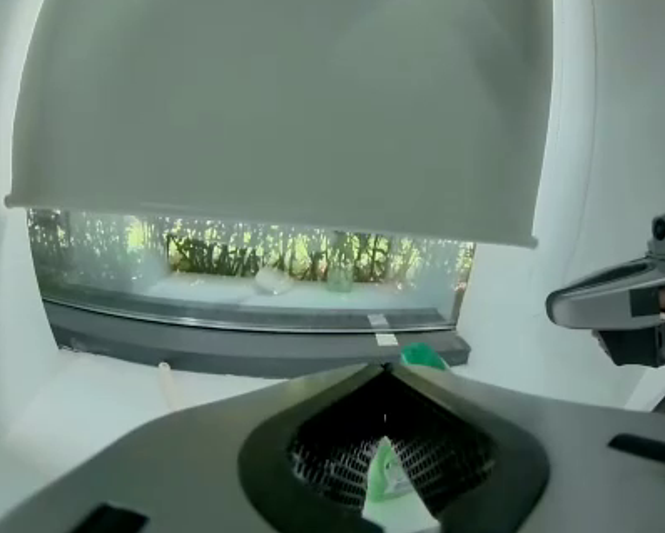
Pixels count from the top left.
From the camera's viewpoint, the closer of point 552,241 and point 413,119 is point 413,119.
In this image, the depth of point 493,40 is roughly 8.0 inches.
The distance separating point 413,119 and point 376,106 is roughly 1.7 inches.
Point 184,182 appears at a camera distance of 9.7 inches.
